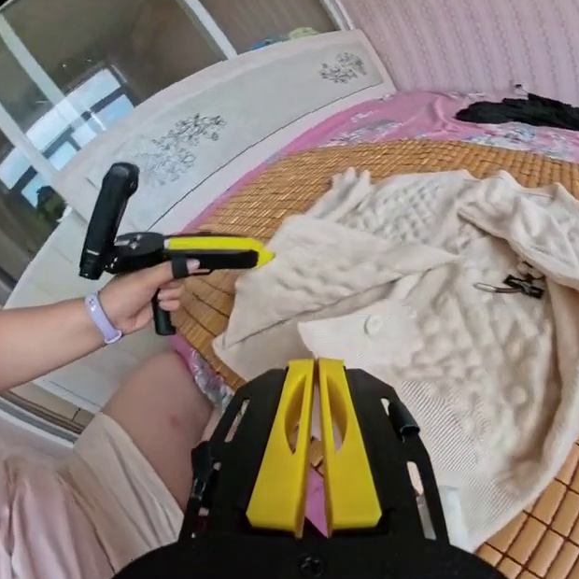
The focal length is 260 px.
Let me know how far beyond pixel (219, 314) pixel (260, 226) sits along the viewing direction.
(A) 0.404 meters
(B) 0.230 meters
(B) 0.230 meters
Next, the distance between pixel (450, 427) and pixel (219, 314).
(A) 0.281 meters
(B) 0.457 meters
(B) 0.457 meters
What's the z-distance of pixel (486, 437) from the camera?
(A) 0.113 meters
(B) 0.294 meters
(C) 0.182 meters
(C) 0.182 meters
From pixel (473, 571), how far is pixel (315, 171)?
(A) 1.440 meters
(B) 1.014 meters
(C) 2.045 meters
(B) 1.014 meters
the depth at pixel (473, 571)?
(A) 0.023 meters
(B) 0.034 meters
(A) 0.023 meters
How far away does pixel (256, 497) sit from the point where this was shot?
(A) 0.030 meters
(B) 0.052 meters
(B) 0.052 meters
